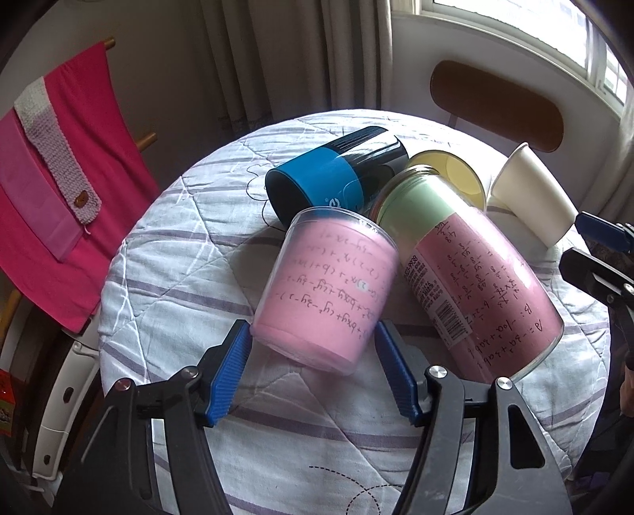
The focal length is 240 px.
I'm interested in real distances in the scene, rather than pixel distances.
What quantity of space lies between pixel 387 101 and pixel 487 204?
0.64 m

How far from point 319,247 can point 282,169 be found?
70mm

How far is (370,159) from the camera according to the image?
0.527 ft

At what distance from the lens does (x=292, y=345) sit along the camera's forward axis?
92 mm

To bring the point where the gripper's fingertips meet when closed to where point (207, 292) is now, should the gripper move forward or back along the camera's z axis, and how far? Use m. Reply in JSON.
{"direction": "forward", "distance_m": 0.041}

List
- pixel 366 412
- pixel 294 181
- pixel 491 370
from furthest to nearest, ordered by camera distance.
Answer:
pixel 294 181, pixel 366 412, pixel 491 370

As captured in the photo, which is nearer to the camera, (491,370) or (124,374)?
(491,370)

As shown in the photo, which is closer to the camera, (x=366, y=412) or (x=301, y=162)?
(x=366, y=412)

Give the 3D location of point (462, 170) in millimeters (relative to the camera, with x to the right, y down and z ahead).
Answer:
(100, -60, 132)

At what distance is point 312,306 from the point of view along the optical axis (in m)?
0.10

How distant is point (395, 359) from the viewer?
0.282 feet

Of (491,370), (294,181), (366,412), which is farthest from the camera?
(294,181)

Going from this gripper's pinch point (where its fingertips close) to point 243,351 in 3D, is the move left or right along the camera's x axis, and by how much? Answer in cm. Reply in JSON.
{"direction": "left", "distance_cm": 3.1}

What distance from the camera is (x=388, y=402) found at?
118 mm

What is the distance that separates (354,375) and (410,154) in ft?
0.80

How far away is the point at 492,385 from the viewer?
0.199 ft

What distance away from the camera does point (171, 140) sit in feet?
3.14

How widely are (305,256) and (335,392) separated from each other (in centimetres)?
8.1

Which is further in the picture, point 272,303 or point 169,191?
point 169,191

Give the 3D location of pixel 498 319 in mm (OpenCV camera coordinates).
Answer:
(84, 26, 84)

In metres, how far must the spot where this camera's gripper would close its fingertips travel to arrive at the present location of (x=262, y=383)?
0.05

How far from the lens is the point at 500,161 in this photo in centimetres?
24.4

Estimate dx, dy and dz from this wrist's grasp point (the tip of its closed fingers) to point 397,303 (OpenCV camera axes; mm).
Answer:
(57, -6, 23)

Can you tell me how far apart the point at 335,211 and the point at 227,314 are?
103 millimetres

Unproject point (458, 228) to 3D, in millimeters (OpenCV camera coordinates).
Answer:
(75, -16, 108)

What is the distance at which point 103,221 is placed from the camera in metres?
0.60

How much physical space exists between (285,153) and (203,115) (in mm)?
1137
